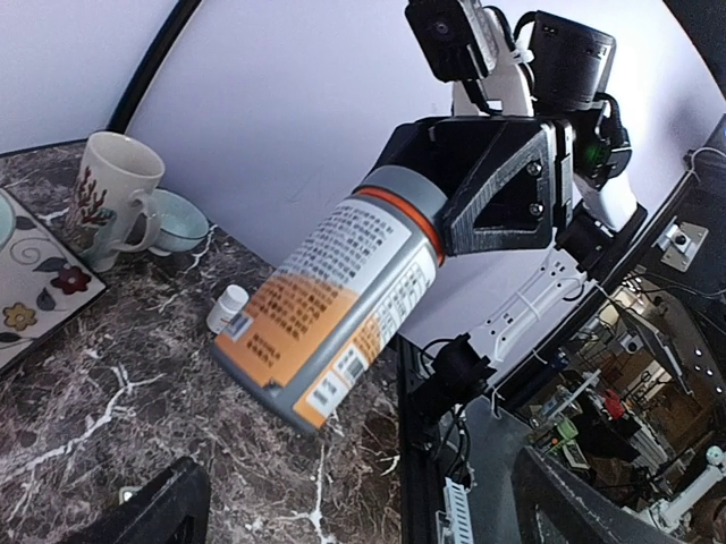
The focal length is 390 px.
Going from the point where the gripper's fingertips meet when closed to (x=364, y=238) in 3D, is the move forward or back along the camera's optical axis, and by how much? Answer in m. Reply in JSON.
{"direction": "forward", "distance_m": 0.053}

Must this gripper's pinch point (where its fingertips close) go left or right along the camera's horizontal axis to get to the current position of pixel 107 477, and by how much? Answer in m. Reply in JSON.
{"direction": "left", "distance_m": 0.192}

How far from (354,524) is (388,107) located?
63.2 cm

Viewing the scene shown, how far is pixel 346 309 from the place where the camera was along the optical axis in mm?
136

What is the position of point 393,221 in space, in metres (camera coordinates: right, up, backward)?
(0.015, 0.020, -0.148)

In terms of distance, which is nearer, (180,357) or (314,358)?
(314,358)

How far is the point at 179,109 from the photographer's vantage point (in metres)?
0.663

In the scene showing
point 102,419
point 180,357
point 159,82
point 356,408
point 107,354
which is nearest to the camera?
point 102,419

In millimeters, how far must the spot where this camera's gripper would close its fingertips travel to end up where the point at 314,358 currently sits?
48

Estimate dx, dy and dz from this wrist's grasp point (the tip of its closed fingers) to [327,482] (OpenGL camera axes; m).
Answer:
(-0.031, -0.169, -0.284)

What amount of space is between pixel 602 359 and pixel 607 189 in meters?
0.662

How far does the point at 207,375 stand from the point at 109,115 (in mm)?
588

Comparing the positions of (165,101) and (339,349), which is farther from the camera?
(165,101)

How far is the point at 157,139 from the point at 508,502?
937mm

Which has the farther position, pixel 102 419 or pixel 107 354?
pixel 107 354

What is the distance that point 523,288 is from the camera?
52.8cm

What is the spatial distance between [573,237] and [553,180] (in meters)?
0.376

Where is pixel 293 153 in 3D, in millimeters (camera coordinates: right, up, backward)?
(-111, 220, -685)

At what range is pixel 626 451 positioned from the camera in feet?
9.139

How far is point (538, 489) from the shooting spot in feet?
0.252

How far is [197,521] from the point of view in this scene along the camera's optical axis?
82mm

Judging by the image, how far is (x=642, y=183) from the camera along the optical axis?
642 millimetres

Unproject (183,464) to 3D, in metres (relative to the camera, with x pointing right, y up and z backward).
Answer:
(-0.043, -0.048, -0.084)

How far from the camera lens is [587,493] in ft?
0.206

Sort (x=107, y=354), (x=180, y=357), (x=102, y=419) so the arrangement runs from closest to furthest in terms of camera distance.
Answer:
(x=102, y=419) < (x=107, y=354) < (x=180, y=357)

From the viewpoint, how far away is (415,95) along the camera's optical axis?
2.078 ft

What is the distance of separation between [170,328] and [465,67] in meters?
0.389
